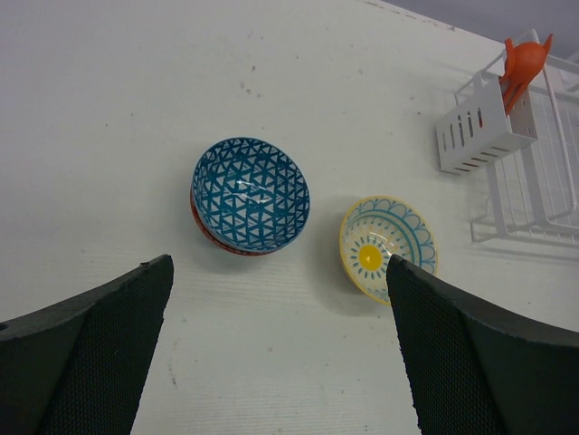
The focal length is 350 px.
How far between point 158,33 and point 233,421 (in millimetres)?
452

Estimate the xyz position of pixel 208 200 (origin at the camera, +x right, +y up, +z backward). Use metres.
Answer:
(-0.087, 0.020, -0.354)

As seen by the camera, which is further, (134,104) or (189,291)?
(134,104)

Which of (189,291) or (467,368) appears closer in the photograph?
(467,368)

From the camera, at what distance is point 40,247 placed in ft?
1.076

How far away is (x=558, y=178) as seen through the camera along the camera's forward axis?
23.24 inches

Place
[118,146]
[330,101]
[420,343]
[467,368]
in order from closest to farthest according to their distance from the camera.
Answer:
[467,368] → [420,343] → [118,146] → [330,101]

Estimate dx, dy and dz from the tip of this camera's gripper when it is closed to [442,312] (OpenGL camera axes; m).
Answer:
(0.046, 0.001, 0.059)

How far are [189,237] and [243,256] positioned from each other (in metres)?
0.061

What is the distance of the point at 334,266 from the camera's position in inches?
16.36

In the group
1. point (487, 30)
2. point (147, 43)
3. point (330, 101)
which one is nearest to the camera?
point (147, 43)

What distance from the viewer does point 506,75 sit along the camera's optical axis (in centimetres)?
41.4

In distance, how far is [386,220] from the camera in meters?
0.425

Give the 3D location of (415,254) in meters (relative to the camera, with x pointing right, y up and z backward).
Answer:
(0.142, -0.040, -0.416)

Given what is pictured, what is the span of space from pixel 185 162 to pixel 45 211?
14.3 centimetres

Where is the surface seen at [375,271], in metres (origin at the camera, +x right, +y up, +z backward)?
(0.096, -0.061, -0.420)

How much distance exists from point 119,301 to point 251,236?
0.256 m

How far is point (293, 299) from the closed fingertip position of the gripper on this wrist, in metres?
0.249

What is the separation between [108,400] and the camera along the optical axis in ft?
0.330

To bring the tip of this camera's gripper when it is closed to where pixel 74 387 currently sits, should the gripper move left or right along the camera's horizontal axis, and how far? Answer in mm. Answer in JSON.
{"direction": "left", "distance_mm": 46}

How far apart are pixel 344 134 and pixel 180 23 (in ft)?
0.840

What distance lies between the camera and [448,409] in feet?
0.286

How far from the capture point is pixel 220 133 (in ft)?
1.381

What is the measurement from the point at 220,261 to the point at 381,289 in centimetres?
18.5

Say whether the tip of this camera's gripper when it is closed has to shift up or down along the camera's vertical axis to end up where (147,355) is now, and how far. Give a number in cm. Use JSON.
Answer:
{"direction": "down", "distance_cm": 2.4}

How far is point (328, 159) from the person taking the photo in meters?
0.457

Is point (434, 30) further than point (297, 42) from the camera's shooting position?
Yes
